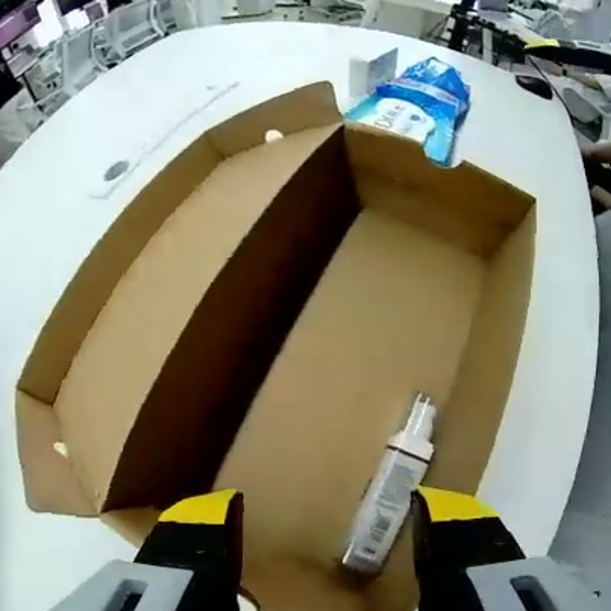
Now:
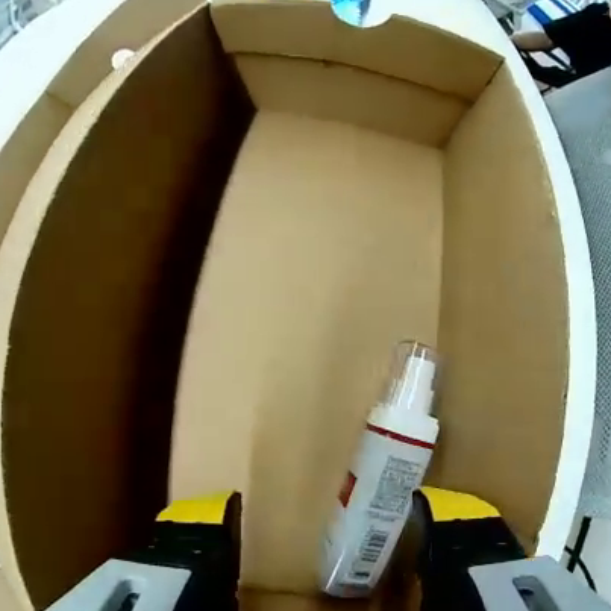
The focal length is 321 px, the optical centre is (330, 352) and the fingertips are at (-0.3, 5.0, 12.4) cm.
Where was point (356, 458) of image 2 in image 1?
[374, 462]
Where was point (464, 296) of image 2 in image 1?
[471, 367]
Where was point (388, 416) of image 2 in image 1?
[400, 438]
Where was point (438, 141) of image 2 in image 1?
[485, 254]
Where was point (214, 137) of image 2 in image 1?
[328, 218]
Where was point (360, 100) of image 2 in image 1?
[434, 214]
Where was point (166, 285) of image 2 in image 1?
[274, 316]
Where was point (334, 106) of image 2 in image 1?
[416, 215]
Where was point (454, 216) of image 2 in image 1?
[480, 312]
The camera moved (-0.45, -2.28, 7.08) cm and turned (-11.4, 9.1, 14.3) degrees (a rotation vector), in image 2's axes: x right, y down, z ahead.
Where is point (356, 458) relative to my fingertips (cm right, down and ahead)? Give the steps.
Same point in image 1: (374, 462)
Lens distortion: small
Corrected for the turn = (374, 462) rotated by (11.4, -9.1, -14.3) degrees = (339, 387)
Parallax in y = 387 − 458 = -71 px
Pixels from centre = 387 − 352 = 35 px
Depth = (focal length × move down − pixels from centre × move ahead) / parallax = (321 × (-2.28) − 35 × 7.08) / (-71) = (-731.88 − 247.8) / (-71) = -979.68 / (-71) = 13.8 cm
Right of the camera ≈ 1.2 cm
Down from the camera ≈ 4.7 cm
Offset = (right, down, depth) − fingertips = (1.2, 4.7, 13.8) − (-0.3, 5.0, 12.4) = (1.5, -0.3, 1.4) cm
Is that point where the fingertips would close? maybe
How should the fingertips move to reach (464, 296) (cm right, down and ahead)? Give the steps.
Same point in image 1: (471, 367)
Lens distortion: too large to triangulate
Depth by eye ≈ 13.9 cm
Right of the camera ≈ 6.3 cm
Down from the camera ≈ -2.6 cm
Offset = (right, down, depth) − fingertips = (6.3, -2.6, 13.9) − (-0.3, 5.0, 12.4) = (6.6, -7.6, 1.5) cm
Is that point where the fingertips would close? no
